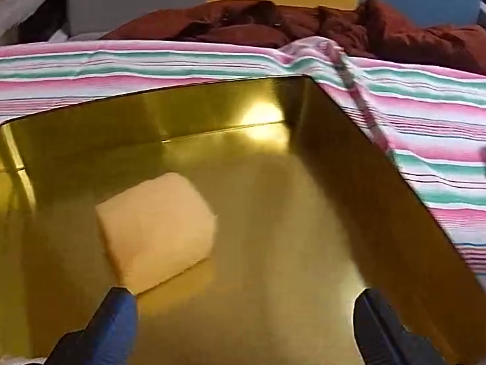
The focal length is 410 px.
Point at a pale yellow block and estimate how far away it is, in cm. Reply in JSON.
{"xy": [158, 229], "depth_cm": 23.6}
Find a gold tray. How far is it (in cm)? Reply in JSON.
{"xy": [418, 226], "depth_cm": 24.5}
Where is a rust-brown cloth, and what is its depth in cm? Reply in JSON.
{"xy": [318, 24], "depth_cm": 87.9}
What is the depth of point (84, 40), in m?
0.956
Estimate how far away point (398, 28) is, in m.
0.742
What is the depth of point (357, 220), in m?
0.300
